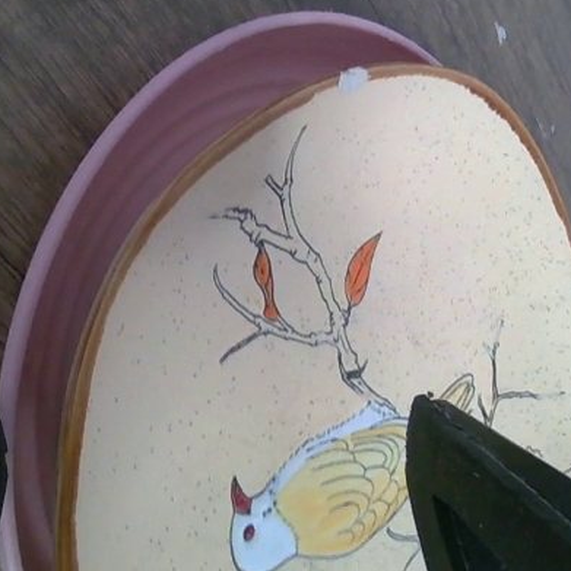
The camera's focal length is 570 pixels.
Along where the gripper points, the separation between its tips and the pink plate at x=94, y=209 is 2 in.
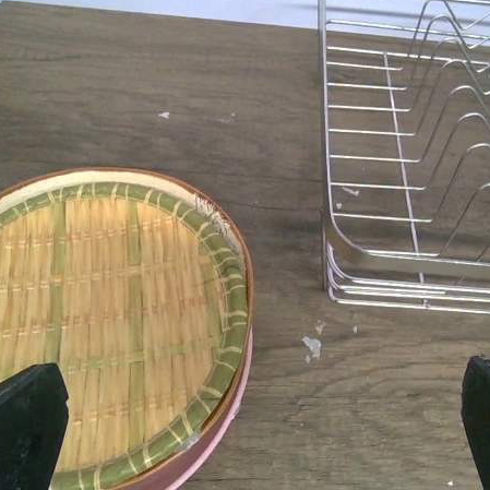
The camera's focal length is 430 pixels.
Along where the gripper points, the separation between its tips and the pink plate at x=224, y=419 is 4 in.
